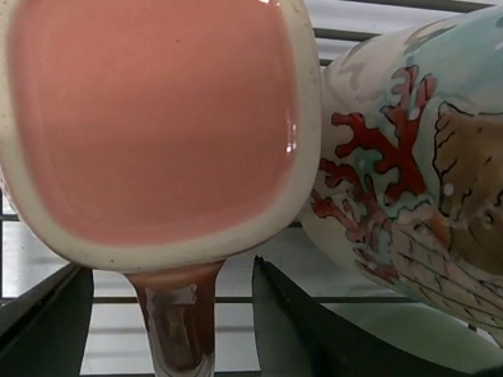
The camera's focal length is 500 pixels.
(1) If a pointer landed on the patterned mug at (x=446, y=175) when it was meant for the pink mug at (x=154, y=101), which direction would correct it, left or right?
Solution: left
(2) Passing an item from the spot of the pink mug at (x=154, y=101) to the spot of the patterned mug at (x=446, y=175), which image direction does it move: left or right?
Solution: right
